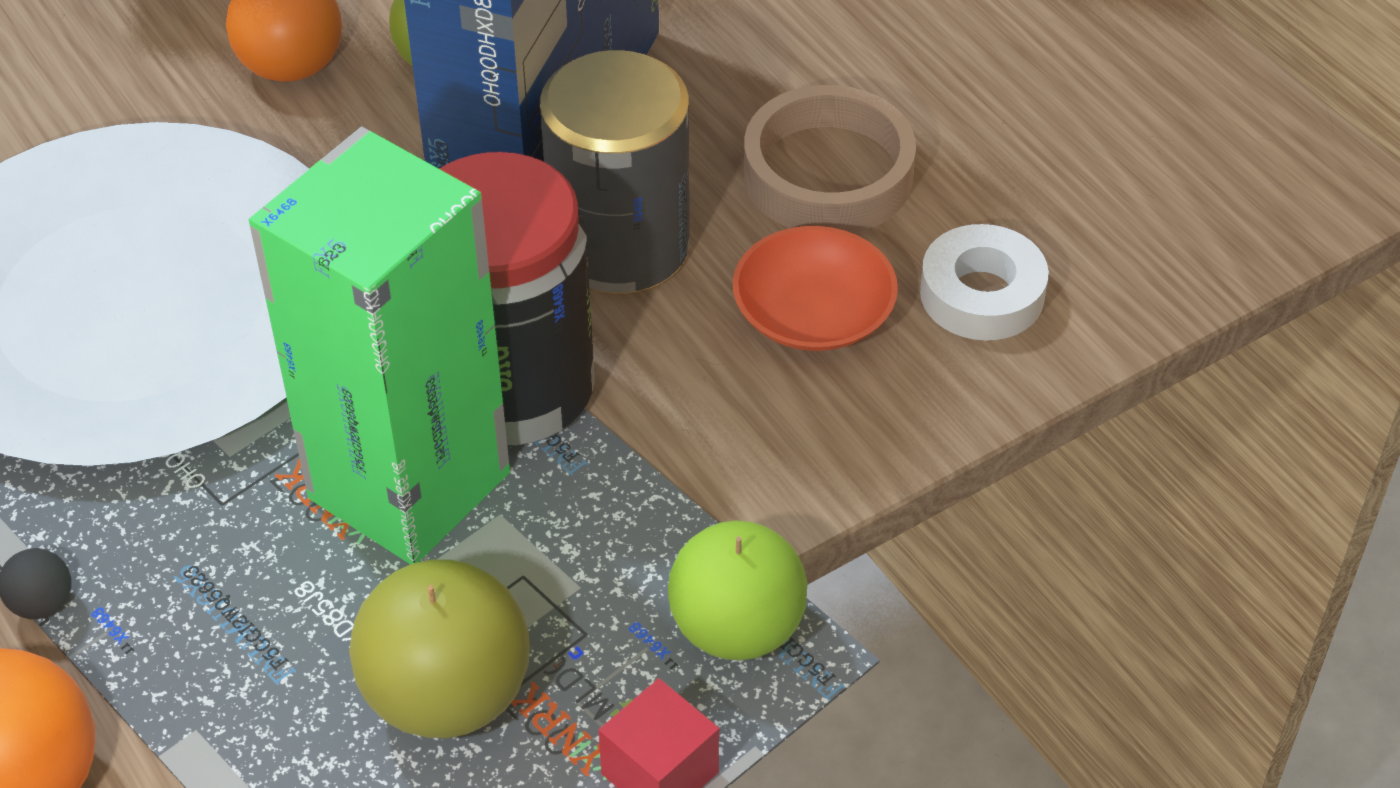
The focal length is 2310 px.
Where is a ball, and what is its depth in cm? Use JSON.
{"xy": [34, 583], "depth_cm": 105.4}
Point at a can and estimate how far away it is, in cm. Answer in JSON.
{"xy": [623, 163], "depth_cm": 113.5}
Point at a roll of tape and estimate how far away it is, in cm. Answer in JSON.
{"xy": [981, 306], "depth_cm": 118.1}
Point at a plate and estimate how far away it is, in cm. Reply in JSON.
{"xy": [134, 292], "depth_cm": 120.5}
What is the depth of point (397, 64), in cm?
132.8
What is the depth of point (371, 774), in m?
1.02
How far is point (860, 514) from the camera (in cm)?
111.9
